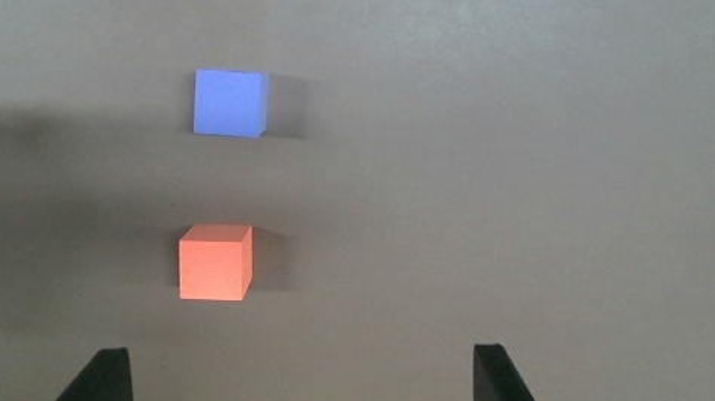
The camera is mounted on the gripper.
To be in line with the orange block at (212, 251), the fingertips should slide 4 inches to the left.
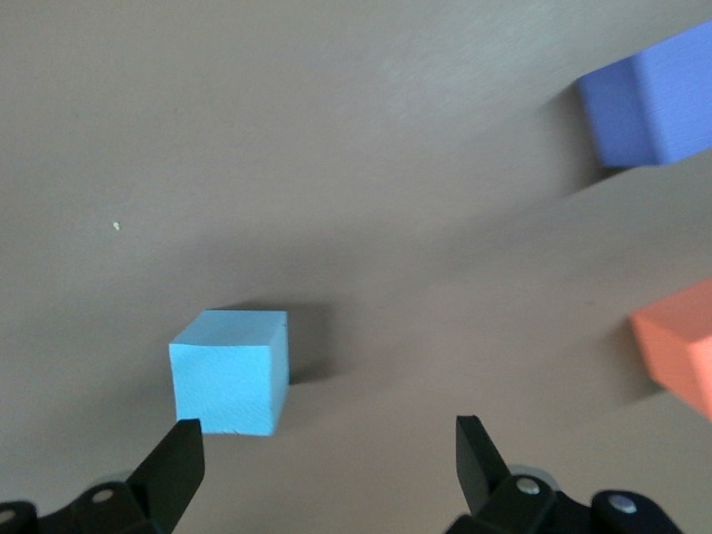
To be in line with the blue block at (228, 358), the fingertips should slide 2 inches to the left.
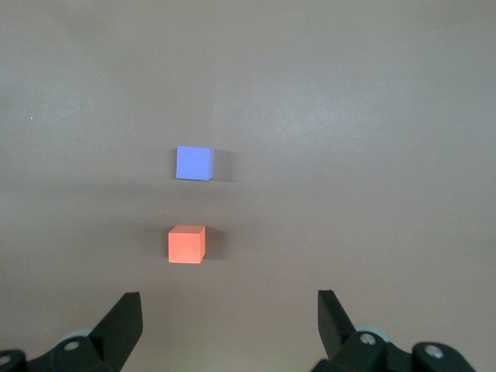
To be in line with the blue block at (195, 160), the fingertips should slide 3 inches to the left.
